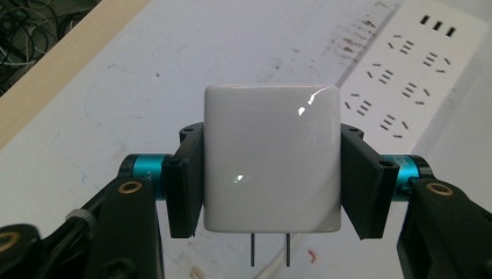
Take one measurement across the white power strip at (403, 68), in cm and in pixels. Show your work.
Actual size ≈ 8.5 cm
Endpoints: (371, 47), (445, 96)
Size in the image = √((445 - 371)² + (96 - 47)²) = 89 px
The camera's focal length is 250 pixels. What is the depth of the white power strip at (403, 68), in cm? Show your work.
Distance = focal length × actual size / size in the image = 250 × 8.5 / 89 = 23.9 cm
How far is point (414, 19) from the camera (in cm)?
26.8
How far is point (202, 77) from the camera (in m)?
0.30
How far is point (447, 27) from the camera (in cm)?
26.1
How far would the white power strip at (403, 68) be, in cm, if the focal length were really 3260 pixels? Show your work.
Distance = focal length × actual size / size in the image = 3260 × 8.5 / 89 = 311.3 cm
